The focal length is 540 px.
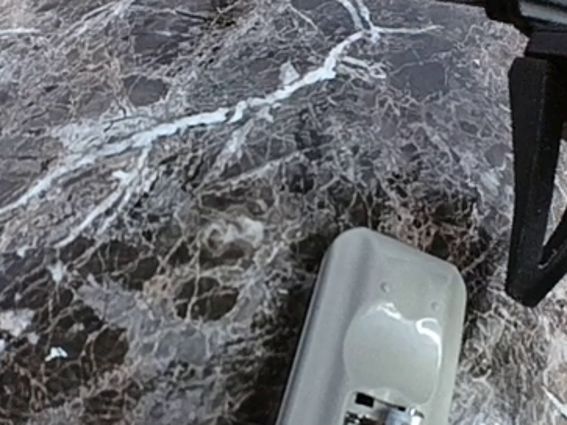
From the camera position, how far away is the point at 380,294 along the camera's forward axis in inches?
6.02

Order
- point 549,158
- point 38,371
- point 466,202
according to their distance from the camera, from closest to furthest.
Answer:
point 38,371 → point 549,158 → point 466,202

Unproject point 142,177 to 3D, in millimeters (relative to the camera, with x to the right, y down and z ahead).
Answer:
(-47, -12, 175)

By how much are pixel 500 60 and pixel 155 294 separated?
0.220 meters

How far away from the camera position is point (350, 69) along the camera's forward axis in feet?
0.747

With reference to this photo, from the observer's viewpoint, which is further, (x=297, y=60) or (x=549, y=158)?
(x=297, y=60)

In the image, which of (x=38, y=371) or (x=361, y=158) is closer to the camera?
(x=38, y=371)

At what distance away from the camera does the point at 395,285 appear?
156 mm

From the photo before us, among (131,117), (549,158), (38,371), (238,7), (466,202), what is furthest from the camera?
(238,7)

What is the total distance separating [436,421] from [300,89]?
13.6 cm

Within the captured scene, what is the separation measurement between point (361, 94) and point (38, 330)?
0.510ft

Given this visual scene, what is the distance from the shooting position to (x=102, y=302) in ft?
0.494

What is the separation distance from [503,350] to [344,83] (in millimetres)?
125

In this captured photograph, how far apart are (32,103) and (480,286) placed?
0.584 ft

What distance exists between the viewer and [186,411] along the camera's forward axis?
0.466ft

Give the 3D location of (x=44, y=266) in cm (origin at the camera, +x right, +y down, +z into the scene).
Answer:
(-7.2, 1.5, 15.1)

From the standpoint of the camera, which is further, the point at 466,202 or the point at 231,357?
the point at 466,202

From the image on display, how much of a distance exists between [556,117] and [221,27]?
139 mm

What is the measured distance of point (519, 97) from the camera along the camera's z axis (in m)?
0.161

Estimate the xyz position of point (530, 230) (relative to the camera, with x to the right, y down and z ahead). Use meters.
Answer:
(0.079, 0.005, 0.161)

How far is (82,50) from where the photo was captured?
196 millimetres

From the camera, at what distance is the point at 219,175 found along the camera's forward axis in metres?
0.183

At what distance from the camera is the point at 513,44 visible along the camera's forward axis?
28.1 cm
